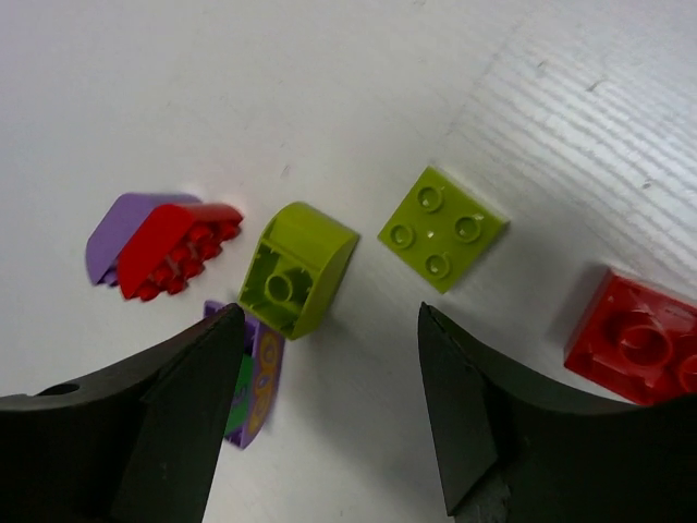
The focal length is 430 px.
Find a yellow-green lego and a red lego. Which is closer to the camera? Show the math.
Yellow-green lego: at (441, 229), depth: about 14.2 cm
Red lego: at (633, 345), depth: about 12.0 cm
Compare the depths: 12.0 < 14.2
Answer: red lego
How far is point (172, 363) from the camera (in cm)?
9.3
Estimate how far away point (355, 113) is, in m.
0.171
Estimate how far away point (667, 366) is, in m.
0.117
